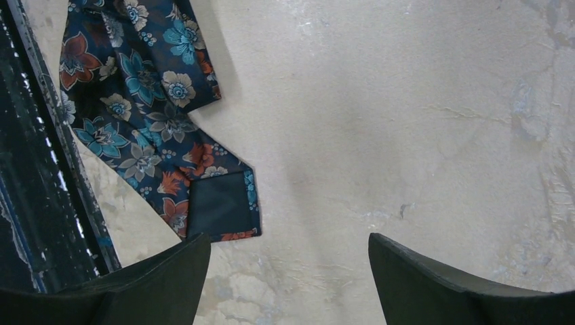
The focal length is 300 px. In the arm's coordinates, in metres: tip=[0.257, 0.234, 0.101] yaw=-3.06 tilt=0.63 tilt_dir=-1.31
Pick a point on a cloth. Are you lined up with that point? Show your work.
Cloth: at (138, 76)
Going straight down, the gripper lands at: (303, 197)
Error right in the picture ≈ -0.120 m
Error up in the picture ≈ 0.094 m
Picture right, in the arm's axes = (cos(yaw), sin(yaw)) = (cos(-3.06), sin(-3.06)) = (-0.997, -0.082)
Picture up, in the arm's axes = (-sin(yaw), cos(yaw)) = (0.082, -0.997)
Move = error right · picture right + error up · picture up = -0.120 · (-0.997, -0.082) + 0.094 · (0.082, -0.997) = (0.127, -0.084) m
Goal = tip + move = (0.257, 0.234) + (0.127, -0.084) = (0.384, 0.150) m
Distance to move = √(0.127² + (-0.084)²) = 0.152 m
Lined up (within 0.02 m)? 0.152 ≥ 0.02, so no
